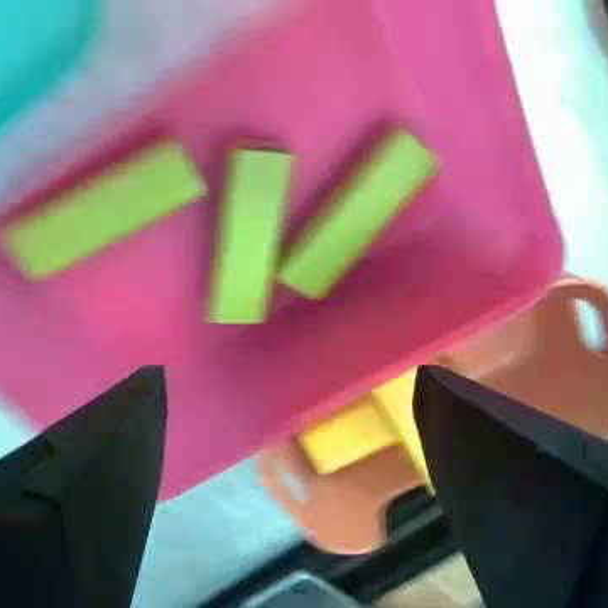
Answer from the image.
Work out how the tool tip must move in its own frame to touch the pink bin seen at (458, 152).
right by 7.7 centimeters, then up by 3.6 centimeters, then forward by 12.4 centimeters
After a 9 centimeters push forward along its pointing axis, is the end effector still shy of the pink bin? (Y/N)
Y
